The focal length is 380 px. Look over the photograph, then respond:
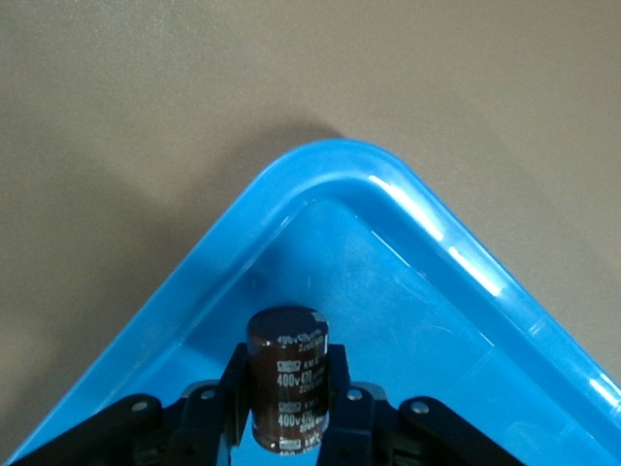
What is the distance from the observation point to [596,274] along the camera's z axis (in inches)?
7.34

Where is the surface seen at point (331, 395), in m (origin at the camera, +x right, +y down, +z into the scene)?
(0.006, 0.053, 0.126)

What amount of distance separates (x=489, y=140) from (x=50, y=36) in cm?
17.2

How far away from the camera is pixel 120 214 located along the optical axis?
0.148 m

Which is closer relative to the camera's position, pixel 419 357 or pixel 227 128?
pixel 227 128

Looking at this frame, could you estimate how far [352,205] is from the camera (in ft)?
0.492

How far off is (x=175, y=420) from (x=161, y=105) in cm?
11.0

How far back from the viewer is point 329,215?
6.19 inches

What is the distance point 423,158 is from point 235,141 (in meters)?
0.078

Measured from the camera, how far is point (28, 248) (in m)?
0.147

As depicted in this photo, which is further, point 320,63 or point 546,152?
point 546,152

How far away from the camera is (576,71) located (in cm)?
15.8

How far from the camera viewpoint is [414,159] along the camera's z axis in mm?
159

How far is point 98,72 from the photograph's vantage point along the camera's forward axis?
135mm

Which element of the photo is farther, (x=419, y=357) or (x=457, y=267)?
(x=419, y=357)

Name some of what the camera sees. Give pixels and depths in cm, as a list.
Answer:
- dark brown electrolytic capacitor (288,364): 12.4 cm

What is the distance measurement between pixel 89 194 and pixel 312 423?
120 millimetres

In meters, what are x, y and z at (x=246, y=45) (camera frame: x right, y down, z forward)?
(-0.025, -0.071, 0.139)
